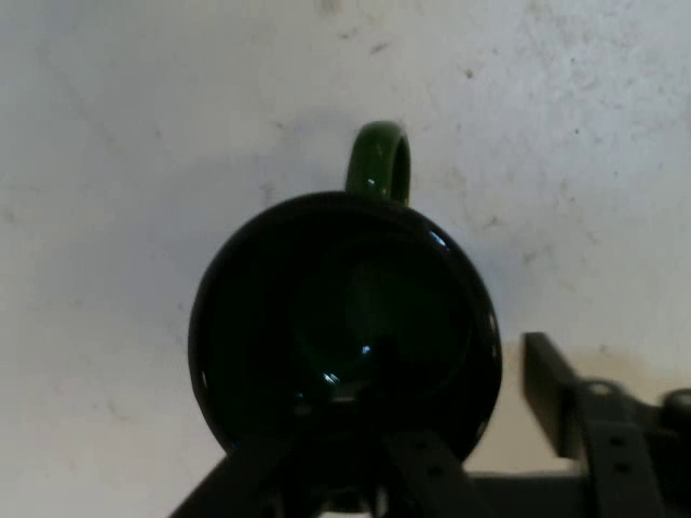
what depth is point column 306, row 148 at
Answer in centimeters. Depth: 25.6 centimeters.
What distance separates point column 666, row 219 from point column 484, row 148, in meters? About 0.067 meters.
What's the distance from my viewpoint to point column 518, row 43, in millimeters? I'd estimate 234 millimeters.
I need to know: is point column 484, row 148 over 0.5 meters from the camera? No
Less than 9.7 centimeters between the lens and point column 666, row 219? No
